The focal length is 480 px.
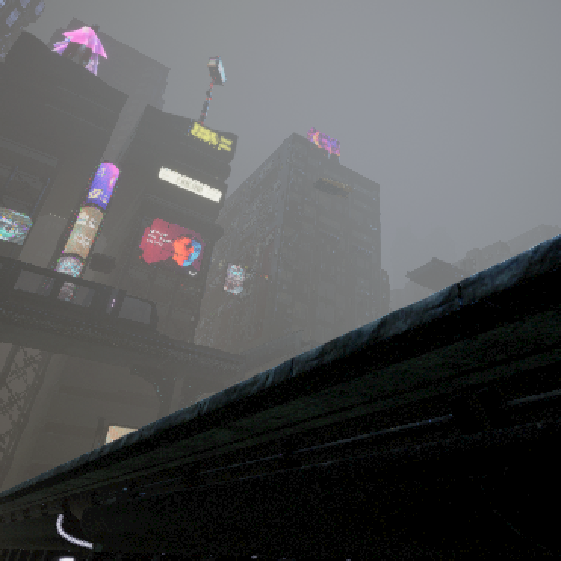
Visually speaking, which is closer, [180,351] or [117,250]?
[180,351]

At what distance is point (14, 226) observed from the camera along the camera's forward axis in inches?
1803

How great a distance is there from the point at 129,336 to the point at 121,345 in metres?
0.84

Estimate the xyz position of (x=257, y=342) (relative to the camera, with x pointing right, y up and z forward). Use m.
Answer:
(-2.07, -6.57, 57.74)

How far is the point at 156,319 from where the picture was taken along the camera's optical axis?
1592 inches

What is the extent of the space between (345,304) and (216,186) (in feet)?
74.8

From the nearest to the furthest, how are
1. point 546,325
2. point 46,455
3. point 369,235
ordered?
point 546,325 → point 46,455 → point 369,235

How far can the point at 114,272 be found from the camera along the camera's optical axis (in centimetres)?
5483

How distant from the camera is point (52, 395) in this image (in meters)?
45.6

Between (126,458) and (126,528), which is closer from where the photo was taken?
(126,458)

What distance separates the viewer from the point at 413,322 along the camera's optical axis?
2.08 m

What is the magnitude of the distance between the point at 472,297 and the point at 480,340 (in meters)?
0.62

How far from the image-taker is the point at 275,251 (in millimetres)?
61655

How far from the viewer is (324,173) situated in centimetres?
7374

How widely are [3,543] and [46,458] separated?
2935 cm

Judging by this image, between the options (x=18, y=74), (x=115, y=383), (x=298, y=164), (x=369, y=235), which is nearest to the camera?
(x=115, y=383)

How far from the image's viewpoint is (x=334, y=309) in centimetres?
6221

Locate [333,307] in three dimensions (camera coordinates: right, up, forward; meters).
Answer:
(7.13, -3.11, 62.49)

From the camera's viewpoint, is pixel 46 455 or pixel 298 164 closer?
pixel 46 455

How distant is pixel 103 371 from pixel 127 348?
387 inches

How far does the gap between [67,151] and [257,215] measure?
26.5 meters

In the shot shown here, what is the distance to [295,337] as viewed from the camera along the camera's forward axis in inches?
1855

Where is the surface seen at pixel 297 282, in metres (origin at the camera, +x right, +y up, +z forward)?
(2.53, 0.17, 62.74)
